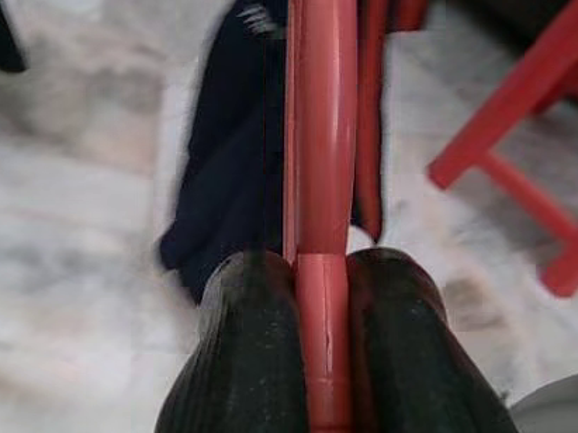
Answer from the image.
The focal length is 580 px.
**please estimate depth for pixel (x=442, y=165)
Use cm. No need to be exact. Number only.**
104

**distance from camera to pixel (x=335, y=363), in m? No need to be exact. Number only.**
0.07

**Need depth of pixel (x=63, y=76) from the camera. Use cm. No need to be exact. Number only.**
103

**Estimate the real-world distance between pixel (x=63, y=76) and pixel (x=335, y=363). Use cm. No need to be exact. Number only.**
107

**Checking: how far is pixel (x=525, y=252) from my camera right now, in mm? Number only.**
1022

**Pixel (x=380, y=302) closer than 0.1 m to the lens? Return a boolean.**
true

